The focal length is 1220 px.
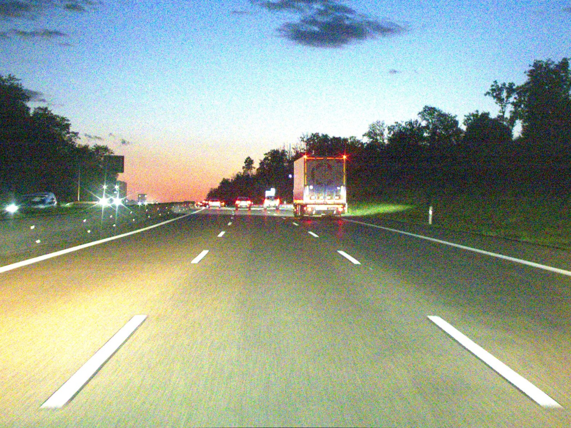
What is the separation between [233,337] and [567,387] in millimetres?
3925

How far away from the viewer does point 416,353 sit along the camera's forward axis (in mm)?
11058

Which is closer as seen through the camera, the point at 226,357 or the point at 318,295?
the point at 226,357

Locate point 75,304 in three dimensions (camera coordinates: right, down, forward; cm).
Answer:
(-267, 114, 1555)

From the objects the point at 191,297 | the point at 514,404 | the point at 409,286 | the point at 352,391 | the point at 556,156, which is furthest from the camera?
the point at 556,156

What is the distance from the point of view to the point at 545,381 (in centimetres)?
944

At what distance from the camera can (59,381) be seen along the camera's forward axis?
369 inches

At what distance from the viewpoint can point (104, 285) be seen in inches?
723

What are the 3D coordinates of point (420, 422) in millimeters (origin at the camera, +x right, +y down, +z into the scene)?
(859, 1323, 7803)

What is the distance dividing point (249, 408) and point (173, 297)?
8000 millimetres

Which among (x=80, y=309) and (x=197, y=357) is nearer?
(x=197, y=357)

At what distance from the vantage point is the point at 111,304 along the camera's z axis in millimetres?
15497

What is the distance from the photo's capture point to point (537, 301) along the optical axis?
16.0 meters

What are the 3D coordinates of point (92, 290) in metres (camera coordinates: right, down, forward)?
(-2.74, 1.08, 17.39)

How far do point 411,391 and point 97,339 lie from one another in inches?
157

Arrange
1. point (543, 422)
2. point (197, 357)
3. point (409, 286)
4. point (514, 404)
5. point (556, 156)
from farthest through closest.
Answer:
point (556, 156) > point (409, 286) > point (197, 357) > point (514, 404) > point (543, 422)

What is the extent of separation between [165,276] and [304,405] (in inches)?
473

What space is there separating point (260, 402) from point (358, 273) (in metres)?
12.8

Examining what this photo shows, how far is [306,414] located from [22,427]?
184 cm

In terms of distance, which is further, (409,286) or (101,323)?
(409,286)

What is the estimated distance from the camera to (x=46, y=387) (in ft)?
30.0

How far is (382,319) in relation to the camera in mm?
13819

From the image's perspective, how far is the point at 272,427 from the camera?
7606 mm
